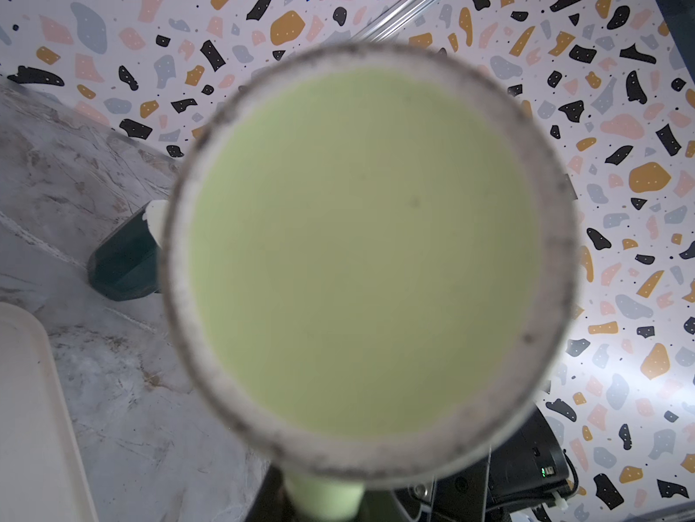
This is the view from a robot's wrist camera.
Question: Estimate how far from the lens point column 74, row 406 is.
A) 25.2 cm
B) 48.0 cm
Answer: A)

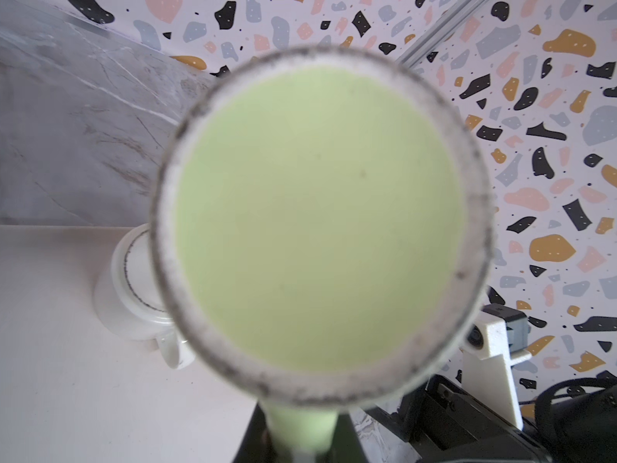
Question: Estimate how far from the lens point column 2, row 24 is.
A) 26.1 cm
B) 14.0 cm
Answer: A)

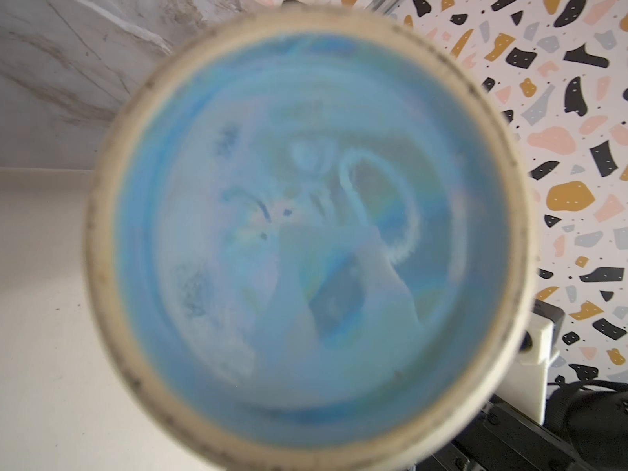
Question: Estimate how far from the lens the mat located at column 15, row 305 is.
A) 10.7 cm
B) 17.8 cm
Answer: B)

